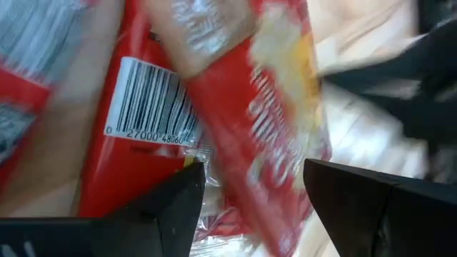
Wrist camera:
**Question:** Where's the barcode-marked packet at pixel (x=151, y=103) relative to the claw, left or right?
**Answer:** Looks like left.

